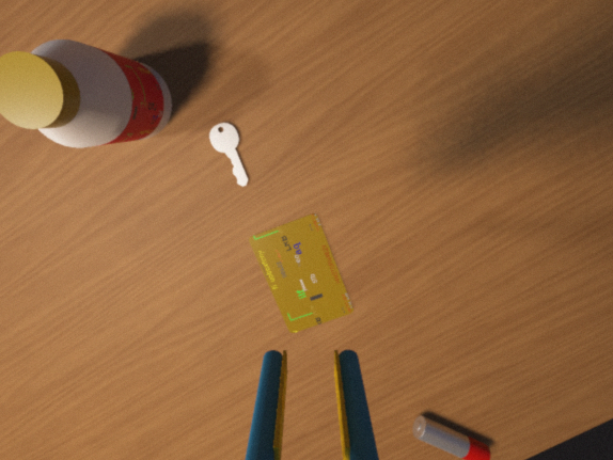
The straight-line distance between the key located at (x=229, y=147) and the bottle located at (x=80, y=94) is 104 millimeters.
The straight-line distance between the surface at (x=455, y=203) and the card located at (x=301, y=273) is 124 millimeters.
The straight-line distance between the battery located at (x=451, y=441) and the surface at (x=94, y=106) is 346 millimeters.
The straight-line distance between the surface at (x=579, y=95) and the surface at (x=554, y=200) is 71 millimeters.
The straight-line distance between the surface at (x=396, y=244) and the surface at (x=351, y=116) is 99 millimeters.
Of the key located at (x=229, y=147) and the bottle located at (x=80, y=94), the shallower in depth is the bottle.
